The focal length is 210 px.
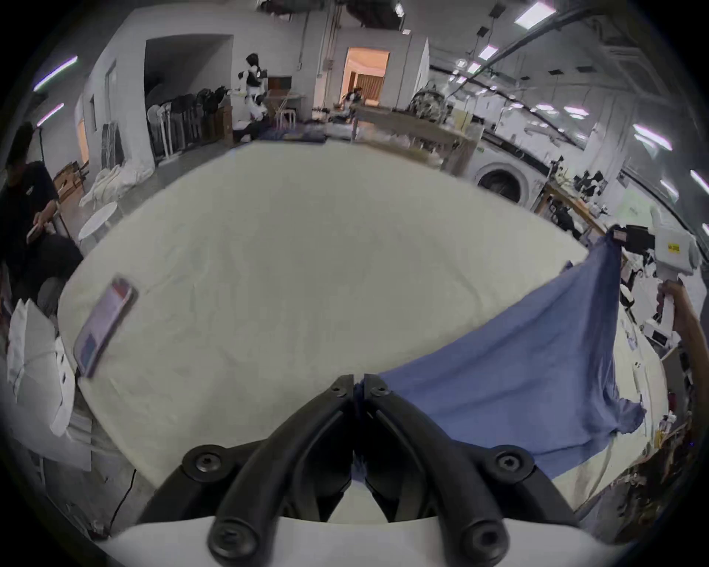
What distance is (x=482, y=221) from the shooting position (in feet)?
1.729

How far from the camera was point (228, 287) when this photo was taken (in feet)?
0.822

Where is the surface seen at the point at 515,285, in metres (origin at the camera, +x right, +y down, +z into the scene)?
(0.345, 0.002, 0.367)

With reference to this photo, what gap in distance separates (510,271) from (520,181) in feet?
4.002

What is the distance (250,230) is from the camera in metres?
0.327

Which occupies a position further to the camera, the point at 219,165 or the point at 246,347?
the point at 219,165

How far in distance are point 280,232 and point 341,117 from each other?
3.484 meters

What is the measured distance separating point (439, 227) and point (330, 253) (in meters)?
0.271

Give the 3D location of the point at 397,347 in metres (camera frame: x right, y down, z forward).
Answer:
(0.053, 0.077, 0.247)

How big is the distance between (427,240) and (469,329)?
0.194 m

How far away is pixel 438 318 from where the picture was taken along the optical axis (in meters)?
0.283

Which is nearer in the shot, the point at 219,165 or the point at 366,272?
the point at 366,272

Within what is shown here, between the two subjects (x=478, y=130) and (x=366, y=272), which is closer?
(x=366, y=272)

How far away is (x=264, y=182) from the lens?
1.455 ft

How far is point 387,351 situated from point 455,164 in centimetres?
168.7

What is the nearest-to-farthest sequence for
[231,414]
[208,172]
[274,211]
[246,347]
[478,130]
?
[231,414] < [246,347] < [274,211] < [208,172] < [478,130]

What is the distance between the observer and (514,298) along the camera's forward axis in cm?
34.0

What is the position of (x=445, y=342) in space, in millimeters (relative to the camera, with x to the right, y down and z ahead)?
(123, 79, 262)

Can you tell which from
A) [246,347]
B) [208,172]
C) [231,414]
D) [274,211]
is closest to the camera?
[231,414]

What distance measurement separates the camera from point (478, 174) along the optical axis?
113.8cm

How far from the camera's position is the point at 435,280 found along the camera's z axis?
330mm

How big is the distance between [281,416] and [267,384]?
0.121 ft

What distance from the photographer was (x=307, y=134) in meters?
0.735
